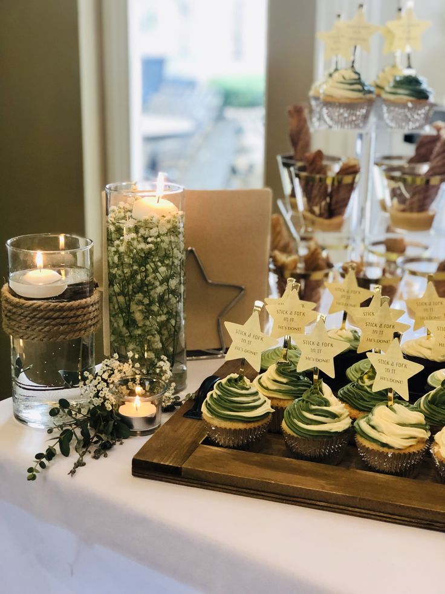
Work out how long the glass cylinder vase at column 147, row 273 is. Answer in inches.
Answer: Roughly 9.4 in.
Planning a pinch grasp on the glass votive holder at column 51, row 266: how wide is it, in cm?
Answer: Somewhere near 9.4 cm.
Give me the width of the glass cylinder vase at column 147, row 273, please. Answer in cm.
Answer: I'd say 8.5 cm.
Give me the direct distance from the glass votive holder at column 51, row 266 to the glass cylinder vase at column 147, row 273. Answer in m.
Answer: Around 0.108 m, point to point.
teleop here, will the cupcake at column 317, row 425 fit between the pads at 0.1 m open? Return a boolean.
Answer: True
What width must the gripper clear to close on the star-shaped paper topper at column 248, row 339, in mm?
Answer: 62 mm wide.
